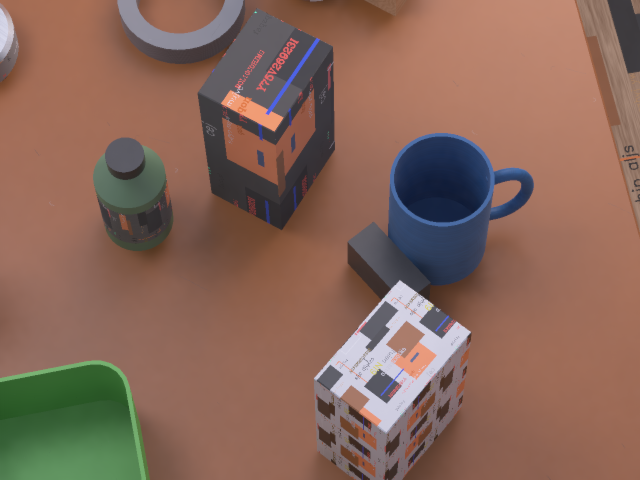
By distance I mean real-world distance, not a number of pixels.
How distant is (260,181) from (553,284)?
0.250 metres

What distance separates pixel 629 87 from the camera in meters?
2.780

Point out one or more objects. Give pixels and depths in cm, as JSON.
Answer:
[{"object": "mug", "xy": [447, 195], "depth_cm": 165.2}, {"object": "box", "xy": [391, 387], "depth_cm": 142.7}]

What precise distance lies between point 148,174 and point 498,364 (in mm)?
311

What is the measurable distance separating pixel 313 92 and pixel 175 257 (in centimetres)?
19.7

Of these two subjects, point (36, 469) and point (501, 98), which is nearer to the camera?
point (36, 469)

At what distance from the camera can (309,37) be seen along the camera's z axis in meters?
1.531

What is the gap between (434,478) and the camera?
156.2 centimetres

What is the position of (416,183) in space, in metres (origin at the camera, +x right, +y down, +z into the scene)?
(0.077, -0.045, 1.626)

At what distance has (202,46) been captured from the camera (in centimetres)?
170.0

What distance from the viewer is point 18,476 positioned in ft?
5.134

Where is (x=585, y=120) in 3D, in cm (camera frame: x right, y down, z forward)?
(22.0, -9.9, 169.1)

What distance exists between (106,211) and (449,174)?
10.72 inches

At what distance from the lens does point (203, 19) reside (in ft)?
5.698

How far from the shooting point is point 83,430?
62.19 inches

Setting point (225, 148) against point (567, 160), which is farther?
point (567, 160)

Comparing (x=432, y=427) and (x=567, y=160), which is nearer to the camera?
(x=432, y=427)

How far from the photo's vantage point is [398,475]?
5.052 feet
